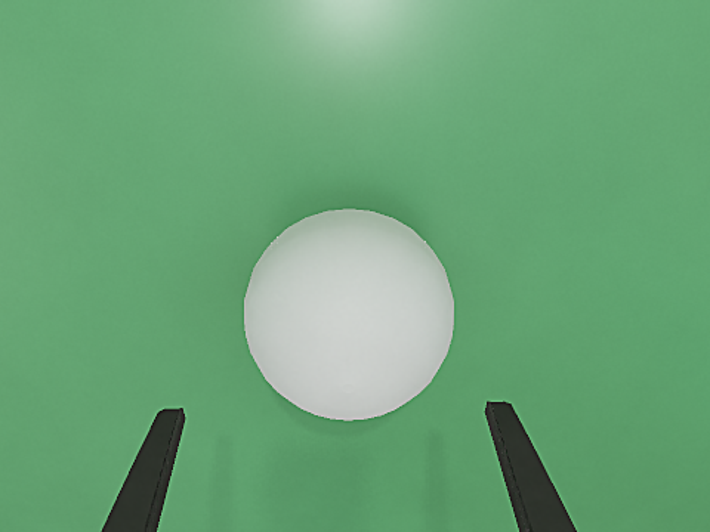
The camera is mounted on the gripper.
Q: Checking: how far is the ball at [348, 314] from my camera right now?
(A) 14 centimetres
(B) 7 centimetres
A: A
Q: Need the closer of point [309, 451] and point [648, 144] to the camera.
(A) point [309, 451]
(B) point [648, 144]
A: B
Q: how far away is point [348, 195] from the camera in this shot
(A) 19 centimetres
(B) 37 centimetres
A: A
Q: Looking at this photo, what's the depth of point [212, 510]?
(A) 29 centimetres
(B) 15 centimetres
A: A
